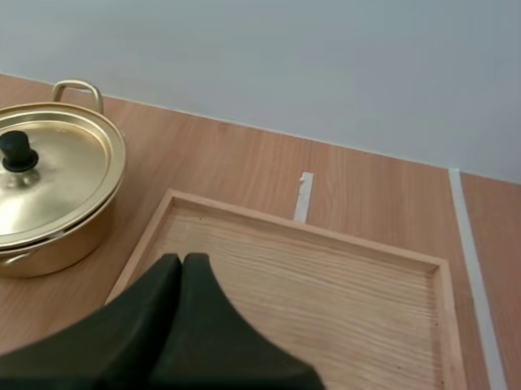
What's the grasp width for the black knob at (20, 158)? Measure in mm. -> 23 millimeters
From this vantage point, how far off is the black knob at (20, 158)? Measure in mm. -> 309 millimeters
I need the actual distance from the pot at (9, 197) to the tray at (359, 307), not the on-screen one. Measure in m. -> 0.291 meters
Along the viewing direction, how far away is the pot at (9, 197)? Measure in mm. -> 298 millimeters
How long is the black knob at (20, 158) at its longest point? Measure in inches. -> 1.3 inches
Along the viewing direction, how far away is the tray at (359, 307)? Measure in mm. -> 318 millimeters
